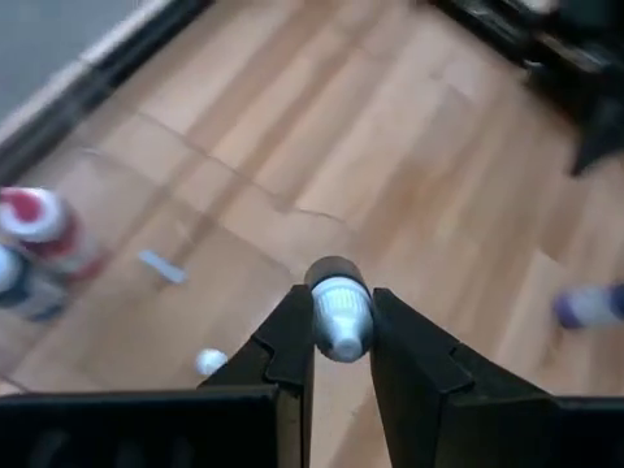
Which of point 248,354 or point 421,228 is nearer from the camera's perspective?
point 248,354

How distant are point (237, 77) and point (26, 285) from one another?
0.255 meters

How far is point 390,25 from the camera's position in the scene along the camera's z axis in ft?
1.519

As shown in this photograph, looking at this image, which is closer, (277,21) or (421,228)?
(421,228)

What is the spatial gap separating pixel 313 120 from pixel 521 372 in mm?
301

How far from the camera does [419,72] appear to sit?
45.2cm

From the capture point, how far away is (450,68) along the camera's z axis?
0.465 metres

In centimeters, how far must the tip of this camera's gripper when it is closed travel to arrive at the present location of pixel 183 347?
24.0

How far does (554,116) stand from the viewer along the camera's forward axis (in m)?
0.483

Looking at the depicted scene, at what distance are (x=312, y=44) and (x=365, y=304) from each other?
15.30 inches

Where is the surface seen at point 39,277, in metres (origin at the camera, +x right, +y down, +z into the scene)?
(-0.161, 0.026, 0.247)

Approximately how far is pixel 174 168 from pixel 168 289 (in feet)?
0.337

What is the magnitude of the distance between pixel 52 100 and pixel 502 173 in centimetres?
42.4

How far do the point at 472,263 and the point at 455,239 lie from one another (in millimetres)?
27

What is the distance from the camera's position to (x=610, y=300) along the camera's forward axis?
0.348 m

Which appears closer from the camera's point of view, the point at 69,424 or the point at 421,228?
the point at 69,424

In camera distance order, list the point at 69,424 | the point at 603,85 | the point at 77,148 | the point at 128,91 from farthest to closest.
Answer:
the point at 128,91 → the point at 77,148 → the point at 603,85 → the point at 69,424

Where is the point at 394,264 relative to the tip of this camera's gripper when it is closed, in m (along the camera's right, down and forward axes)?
(0.063, 0.007, 0.268)

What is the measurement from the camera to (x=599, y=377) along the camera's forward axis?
0.395 meters

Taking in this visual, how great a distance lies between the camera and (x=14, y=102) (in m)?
0.334

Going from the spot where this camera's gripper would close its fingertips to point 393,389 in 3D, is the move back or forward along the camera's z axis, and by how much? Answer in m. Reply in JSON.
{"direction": "back", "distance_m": 0.027}

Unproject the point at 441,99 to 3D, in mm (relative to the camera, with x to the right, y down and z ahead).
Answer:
(138, -143, 448)

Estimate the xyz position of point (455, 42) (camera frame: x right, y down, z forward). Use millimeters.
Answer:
(164, -219, 480)

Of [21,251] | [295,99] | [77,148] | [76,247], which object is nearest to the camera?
[21,251]

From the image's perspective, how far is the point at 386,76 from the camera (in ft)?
1.444

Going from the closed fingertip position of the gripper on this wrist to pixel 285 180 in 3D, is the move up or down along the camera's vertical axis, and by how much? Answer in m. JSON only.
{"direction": "up", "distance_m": 0.068}

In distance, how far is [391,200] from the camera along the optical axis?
396mm
